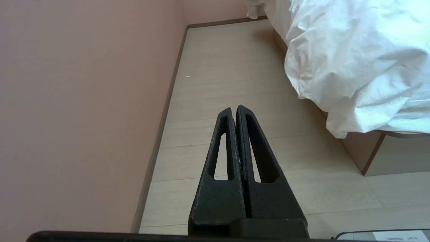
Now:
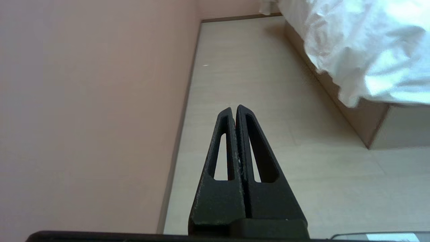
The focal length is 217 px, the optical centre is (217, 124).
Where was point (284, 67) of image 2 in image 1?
[271, 76]
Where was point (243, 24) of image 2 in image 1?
[231, 28]
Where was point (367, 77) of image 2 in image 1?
[357, 109]
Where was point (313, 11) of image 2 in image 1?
[294, 23]
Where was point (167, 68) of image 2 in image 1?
[134, 89]
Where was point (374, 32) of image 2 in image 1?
[364, 55]
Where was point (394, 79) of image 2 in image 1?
[391, 111]
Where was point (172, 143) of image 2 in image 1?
[141, 175]
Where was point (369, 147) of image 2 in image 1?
[364, 174]
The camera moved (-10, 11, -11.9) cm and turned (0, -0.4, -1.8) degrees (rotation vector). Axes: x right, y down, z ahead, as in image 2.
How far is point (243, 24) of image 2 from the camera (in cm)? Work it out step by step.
In image 1: (231, 28)
Lens distortion: small
With the camera's turn undone = (231, 28) rotated by (0, 0.4, 1.8) degrees = (236, 28)
Parallax in x = 236 - 243 = -7 px, too small to triangulate
Depth by eye ≈ 247.3 cm
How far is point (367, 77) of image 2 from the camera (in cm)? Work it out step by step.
In image 1: (357, 109)
Lens distortion: small
With the camera's turn undone = (357, 109) rotated by (0, 0.4, 1.8) degrees = (360, 113)
Parallax in y = 113 - 77 = 36 px
Pixels from centre = 113 - 124 = -11 px
Depth = (focal length × move down - pixels from centre × move ahead) / parallax = (217 × 11 - (-11) × (-11.9)) / 36 = (2387 - 130.9) / 36 = 2256.1 / 36 = 62.7 cm
